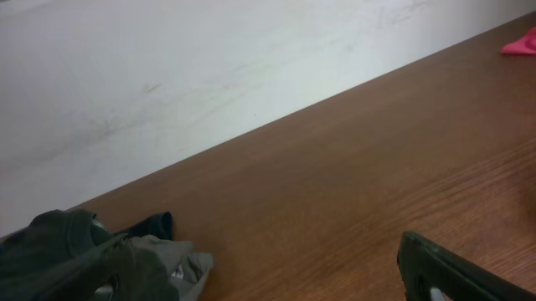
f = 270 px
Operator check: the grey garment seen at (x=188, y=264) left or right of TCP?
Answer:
left
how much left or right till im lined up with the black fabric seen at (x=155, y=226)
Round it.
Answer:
left by 17 cm
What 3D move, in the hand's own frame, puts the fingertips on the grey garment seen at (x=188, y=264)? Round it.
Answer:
left by 9 cm; down by 18 cm; forward by 15 cm
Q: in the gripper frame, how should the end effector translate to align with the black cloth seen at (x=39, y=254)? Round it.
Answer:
left by 23 cm; down by 14 cm
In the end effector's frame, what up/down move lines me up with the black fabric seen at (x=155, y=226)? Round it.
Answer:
down by 20 cm
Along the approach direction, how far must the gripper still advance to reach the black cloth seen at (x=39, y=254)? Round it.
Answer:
13 cm
